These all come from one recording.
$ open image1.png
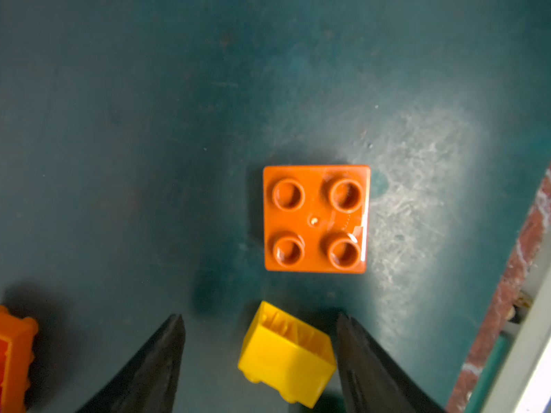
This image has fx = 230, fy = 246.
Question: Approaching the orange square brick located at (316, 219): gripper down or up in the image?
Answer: up

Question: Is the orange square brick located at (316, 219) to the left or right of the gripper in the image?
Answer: right

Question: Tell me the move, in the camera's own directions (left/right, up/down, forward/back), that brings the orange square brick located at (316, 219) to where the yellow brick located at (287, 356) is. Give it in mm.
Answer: left: 8 mm; down: 45 mm; forward: 9 mm

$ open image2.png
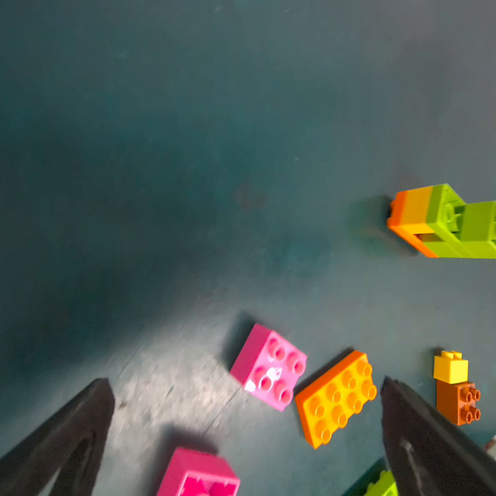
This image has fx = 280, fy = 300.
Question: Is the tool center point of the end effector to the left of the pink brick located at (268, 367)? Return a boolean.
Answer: true

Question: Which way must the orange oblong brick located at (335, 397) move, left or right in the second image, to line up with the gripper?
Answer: left

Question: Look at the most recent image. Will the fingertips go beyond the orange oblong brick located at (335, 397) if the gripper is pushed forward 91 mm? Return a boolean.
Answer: true

